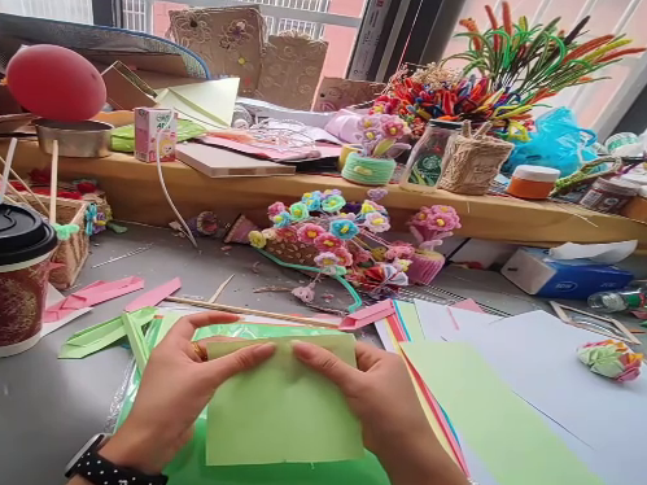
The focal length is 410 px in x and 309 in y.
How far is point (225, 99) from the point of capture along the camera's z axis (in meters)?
0.884

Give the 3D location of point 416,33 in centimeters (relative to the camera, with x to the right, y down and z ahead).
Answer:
(20.3, -64.0, 105.0)

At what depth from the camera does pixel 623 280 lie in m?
0.695

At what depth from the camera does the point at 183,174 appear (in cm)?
56.3

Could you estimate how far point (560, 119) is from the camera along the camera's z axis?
80.3 centimetres

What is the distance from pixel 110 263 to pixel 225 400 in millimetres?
321

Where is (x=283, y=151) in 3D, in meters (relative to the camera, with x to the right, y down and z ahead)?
(-0.074, -0.202, 0.717)

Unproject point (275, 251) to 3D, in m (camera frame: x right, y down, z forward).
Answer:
(-0.073, 0.019, 0.588)

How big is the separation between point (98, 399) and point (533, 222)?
0.631 m

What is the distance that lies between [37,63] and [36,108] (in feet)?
0.244

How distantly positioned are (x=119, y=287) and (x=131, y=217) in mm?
237

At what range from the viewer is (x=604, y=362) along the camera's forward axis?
0.465m

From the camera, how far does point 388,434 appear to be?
241 millimetres

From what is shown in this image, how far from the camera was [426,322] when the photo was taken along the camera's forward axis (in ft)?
1.582

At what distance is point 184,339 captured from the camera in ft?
0.875

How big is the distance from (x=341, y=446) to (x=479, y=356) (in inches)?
9.54

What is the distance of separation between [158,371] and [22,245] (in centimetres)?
14.7

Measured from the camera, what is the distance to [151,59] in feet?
2.811
